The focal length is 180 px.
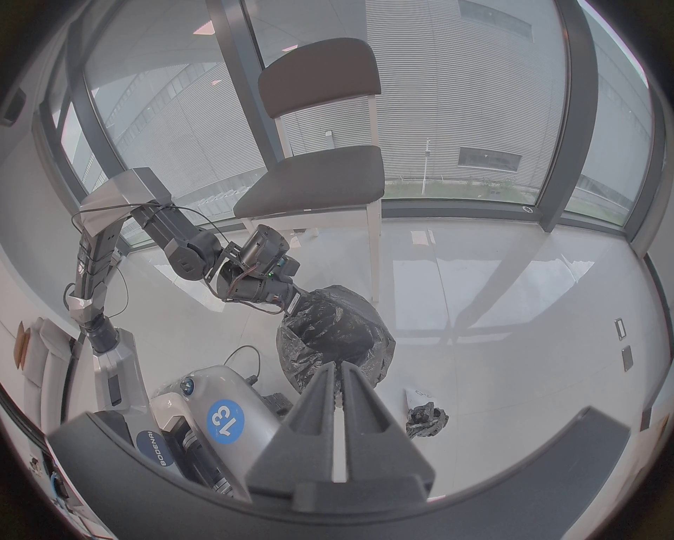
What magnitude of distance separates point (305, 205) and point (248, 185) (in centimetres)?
84.0

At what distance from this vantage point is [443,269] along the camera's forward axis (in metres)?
0.693

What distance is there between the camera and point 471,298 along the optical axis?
590 millimetres

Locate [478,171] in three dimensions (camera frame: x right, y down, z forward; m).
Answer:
(0.716, -0.501, 0.697)

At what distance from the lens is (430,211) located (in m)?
0.858

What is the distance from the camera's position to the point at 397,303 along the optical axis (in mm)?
651

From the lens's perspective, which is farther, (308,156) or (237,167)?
(237,167)

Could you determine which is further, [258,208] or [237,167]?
[237,167]

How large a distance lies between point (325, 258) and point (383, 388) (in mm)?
590

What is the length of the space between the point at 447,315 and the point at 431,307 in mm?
67

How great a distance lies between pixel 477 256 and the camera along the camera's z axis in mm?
691

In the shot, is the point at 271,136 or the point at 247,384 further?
the point at 271,136

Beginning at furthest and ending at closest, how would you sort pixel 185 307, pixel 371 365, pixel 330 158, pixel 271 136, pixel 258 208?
1. pixel 185 307
2. pixel 271 136
3. pixel 330 158
4. pixel 258 208
5. pixel 371 365

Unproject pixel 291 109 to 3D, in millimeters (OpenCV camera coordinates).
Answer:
(-154, -548, 484)

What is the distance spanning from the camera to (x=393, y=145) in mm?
712

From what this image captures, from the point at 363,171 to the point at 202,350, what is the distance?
92.4cm

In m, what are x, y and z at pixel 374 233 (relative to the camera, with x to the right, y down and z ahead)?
(0.090, -0.088, 0.421)

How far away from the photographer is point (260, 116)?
543mm

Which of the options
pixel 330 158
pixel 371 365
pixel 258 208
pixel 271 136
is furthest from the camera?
pixel 271 136

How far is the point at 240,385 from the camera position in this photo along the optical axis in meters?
0.342

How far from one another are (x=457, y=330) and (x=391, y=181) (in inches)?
29.52

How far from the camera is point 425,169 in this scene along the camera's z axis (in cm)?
77.0

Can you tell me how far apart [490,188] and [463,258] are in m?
0.469
